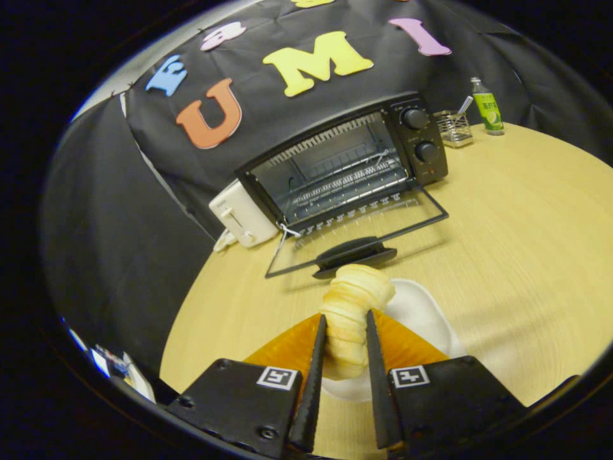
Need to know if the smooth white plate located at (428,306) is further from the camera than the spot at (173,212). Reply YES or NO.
NO

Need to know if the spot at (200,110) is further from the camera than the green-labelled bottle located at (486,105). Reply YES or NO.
YES

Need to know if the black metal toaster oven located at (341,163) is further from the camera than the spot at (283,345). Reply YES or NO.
YES

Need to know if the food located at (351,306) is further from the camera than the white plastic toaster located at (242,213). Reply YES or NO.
NO

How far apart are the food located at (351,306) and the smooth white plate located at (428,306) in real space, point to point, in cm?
10.3 centimeters

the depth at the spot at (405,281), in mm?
207 millimeters

